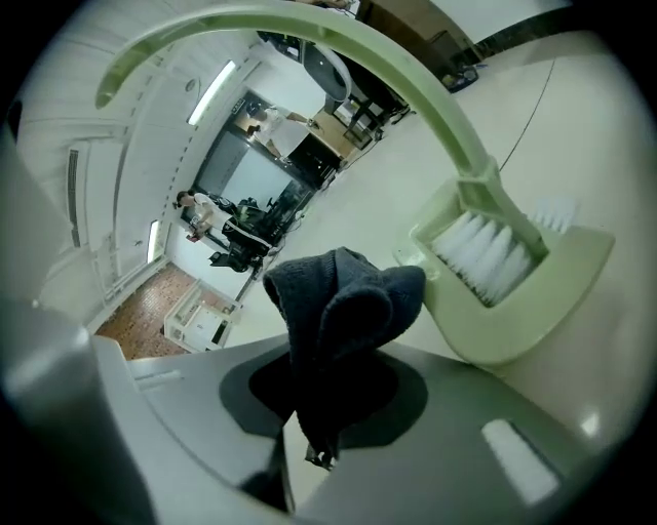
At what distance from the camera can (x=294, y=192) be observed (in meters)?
3.14

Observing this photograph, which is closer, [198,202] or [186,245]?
[198,202]

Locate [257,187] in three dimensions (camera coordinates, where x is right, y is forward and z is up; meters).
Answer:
(-1.560, 3.027, 1.538)

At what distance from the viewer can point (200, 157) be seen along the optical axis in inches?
98.23

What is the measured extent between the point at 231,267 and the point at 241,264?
0.752 feet

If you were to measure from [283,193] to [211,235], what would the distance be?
217.5 centimetres

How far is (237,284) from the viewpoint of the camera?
12.291ft

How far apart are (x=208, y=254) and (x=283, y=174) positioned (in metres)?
2.64

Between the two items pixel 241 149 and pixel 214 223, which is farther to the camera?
pixel 241 149

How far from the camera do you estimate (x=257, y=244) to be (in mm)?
1891

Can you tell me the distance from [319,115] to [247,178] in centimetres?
193.8

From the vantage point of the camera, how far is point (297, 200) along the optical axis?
323.0 centimetres

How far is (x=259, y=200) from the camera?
3166 millimetres

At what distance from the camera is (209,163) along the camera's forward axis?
8.781 feet

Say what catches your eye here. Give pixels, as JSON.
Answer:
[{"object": "cloth", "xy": [343, 296]}, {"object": "white bristles", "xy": [491, 254]}]

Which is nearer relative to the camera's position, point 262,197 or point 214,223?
point 214,223

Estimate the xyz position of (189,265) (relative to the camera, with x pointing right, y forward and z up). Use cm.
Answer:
(-378.2, 337.3, -19.3)

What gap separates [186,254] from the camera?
3238 millimetres
